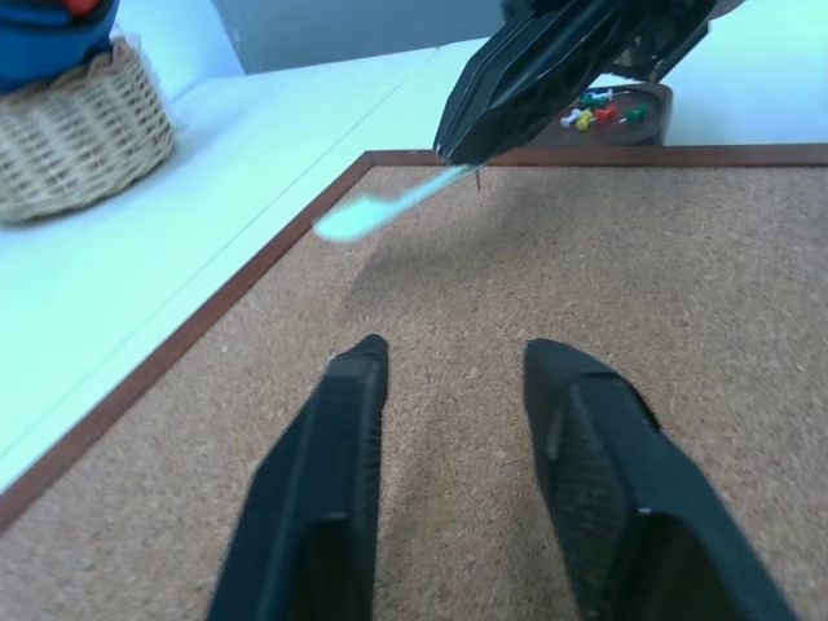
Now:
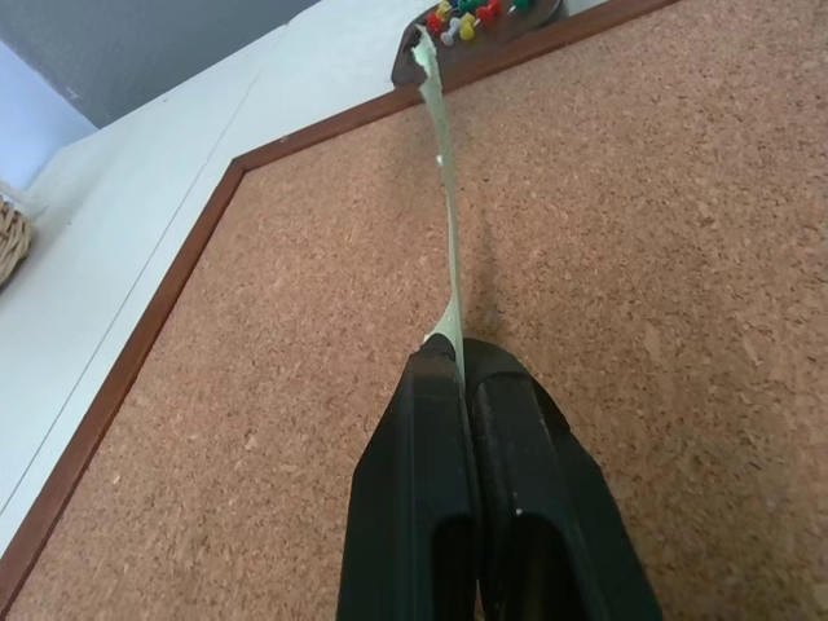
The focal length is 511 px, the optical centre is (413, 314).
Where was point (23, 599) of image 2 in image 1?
[143, 402]
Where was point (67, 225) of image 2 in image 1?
[206, 148]
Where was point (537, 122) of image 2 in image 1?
[605, 215]
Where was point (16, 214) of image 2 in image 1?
[169, 124]
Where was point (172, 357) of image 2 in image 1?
[284, 282]
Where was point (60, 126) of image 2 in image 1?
[215, 59]
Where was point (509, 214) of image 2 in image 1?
[560, 272]
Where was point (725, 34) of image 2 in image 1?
[757, 205]
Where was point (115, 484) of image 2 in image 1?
[224, 352]
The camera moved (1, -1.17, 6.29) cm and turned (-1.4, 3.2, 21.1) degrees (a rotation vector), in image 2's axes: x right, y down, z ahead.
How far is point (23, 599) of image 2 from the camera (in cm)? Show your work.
In image 1: (143, 402)
Lens distortion: small
With the camera's turn undone = (143, 402) rotated by (1.4, -3.2, -21.1) degrees = (157, 490)
Disparity in x = 157 − 23 = 134 px
Pixels from centre = 157 − 413 = -256 px
Depth = (focal length × move right − pixels from centre × move ahead) ÷ disparity = (511 × 1 − (-256) × 6.29) ÷ 134 = (511 − (-1610.24)) ÷ 134 = 2121.24 ÷ 134 = 15.8 cm
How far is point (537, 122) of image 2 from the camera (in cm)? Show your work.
In image 1: (605, 215)
Lens distortion: small
With the camera's turn undone = (605, 215) rotated by (1.4, -3.2, -21.1) degrees = (525, 147)
Disparity in y = 147 − 122 = 25 px
Pixels from centre = 147 − 314 = -167 px
Depth = (focal length × move down − pixels from centre × move ahead) ÷ disparity = (511 × (-1.17) − (-167) × 6.29) ÷ 25 = (-597.87 − (-1050.43)) ÷ 25 = 452.56 ÷ 25 = 18.1 cm
